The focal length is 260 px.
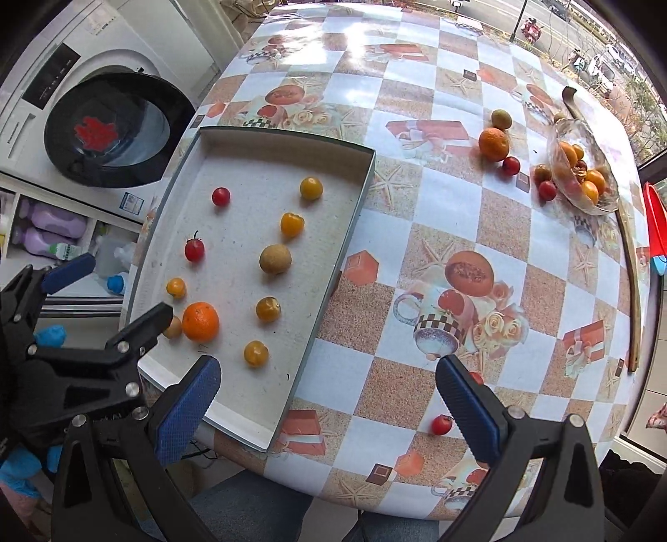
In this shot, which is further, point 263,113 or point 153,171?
point 153,171

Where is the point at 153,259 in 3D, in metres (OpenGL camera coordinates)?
(-0.201, 0.030, -0.247)

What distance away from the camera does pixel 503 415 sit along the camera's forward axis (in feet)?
0.21

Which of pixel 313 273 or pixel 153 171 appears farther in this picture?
pixel 153 171

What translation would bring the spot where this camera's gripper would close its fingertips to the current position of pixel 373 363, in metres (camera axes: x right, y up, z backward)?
(0.040, -0.034, -0.092)

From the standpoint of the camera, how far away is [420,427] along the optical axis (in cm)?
20.8

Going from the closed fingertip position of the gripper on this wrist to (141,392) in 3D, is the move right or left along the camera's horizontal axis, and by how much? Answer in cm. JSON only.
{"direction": "left", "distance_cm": 8.1}

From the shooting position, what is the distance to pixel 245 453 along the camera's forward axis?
0.23 m

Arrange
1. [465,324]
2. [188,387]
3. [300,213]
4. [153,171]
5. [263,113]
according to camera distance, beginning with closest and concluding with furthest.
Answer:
[188,387]
[465,324]
[300,213]
[263,113]
[153,171]

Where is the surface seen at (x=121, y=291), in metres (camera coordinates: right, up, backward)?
(-0.697, -0.022, -0.664)

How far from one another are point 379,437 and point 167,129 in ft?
2.58

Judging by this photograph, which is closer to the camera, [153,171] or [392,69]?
[392,69]

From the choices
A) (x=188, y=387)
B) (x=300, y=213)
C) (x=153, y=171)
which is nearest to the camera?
(x=188, y=387)

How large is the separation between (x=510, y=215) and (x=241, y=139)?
0.992 feet

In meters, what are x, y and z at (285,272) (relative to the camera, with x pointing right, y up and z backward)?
(-0.039, 0.011, -0.234)

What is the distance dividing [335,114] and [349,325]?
9.07 inches

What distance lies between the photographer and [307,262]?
0.23 meters

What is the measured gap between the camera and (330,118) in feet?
0.81

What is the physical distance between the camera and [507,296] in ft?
0.67

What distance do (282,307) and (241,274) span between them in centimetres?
5.3

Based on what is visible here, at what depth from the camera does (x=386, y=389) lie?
0.22 meters

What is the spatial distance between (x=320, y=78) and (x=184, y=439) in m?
0.37

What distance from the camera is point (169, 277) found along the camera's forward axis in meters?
0.26

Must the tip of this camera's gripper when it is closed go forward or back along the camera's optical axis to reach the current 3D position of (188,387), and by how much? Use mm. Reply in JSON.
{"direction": "back", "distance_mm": 49}

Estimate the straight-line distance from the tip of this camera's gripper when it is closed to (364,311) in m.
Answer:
0.10

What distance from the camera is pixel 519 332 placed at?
7.83 inches

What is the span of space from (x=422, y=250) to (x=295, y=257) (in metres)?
0.12
